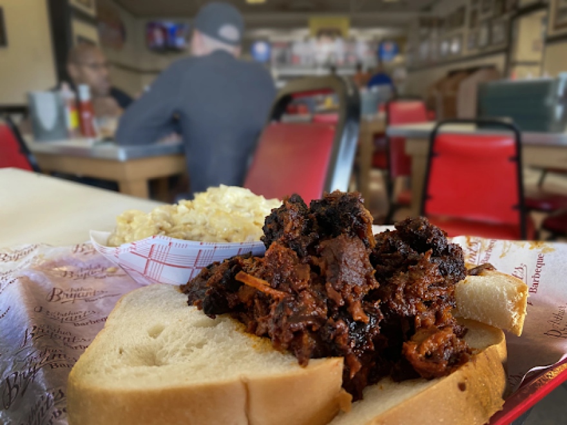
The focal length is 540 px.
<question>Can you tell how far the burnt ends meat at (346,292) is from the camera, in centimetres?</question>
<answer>27.1</answer>
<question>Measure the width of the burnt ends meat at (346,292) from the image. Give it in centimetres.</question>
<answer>14.1</answer>
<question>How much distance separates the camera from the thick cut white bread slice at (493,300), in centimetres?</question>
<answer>29.0</answer>
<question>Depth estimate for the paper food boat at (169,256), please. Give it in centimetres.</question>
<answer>32.6</answer>
